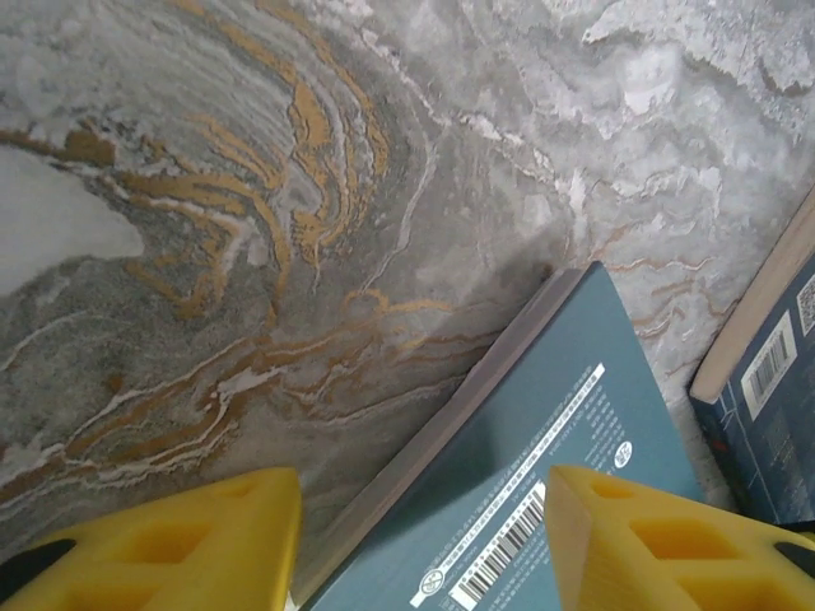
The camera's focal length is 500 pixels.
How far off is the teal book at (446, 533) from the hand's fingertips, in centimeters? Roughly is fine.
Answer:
1 cm
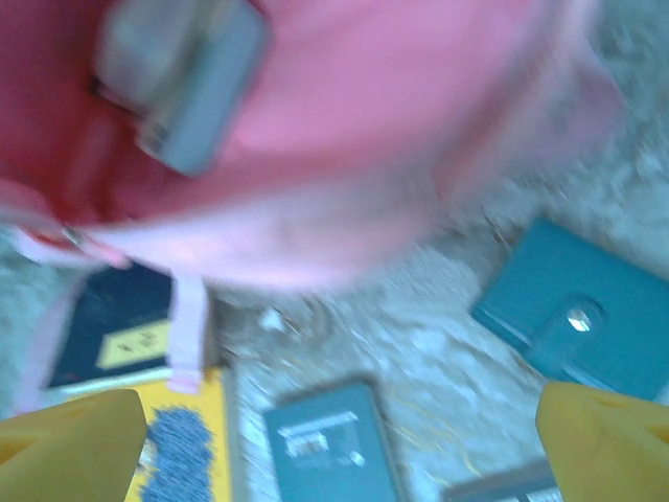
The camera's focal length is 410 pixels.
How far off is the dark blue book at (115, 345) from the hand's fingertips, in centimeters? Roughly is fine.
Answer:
36 cm
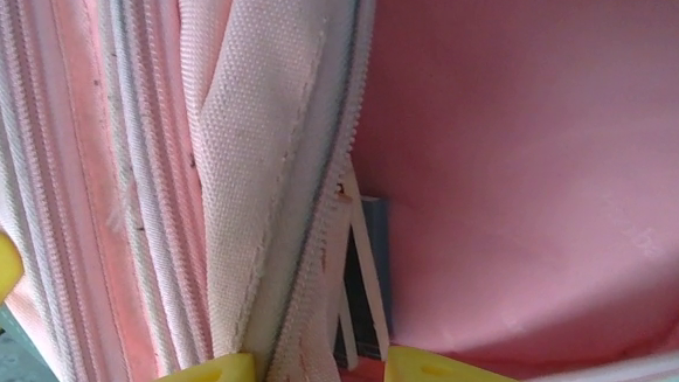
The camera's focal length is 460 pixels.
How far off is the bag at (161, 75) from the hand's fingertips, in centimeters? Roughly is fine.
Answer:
7 cm
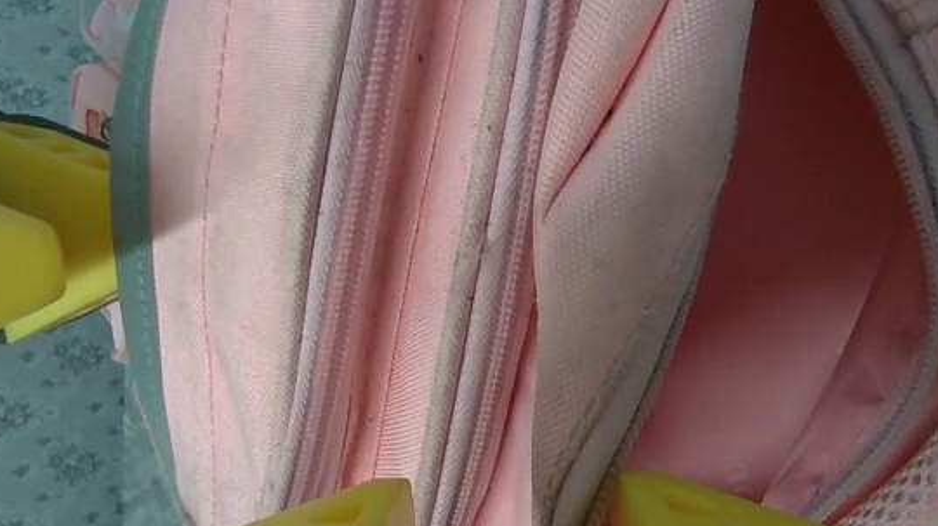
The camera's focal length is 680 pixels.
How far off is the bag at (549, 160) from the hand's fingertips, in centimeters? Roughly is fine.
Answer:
5 cm
